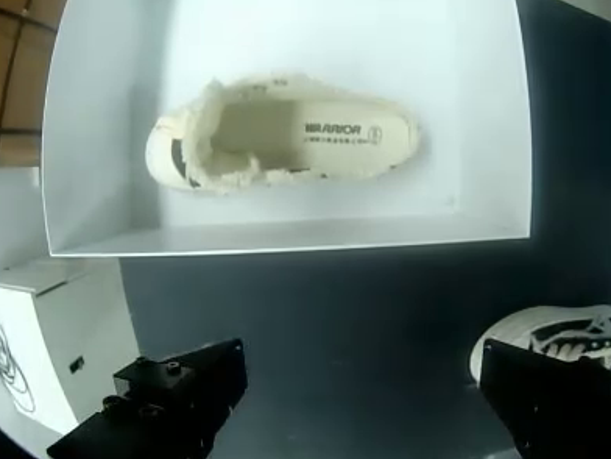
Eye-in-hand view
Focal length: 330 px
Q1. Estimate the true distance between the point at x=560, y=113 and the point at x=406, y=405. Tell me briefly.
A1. Best guess: 0.413 metres.

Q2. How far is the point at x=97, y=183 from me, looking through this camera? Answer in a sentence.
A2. It's 0.282 metres away.

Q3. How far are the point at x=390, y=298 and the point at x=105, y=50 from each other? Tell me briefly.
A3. Estimated: 0.407 metres.

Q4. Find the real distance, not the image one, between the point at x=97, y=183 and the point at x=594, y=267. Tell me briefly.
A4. 0.595 metres

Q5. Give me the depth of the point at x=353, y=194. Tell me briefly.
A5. Estimated at 0.326 metres.

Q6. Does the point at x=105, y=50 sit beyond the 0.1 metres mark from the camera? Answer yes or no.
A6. yes

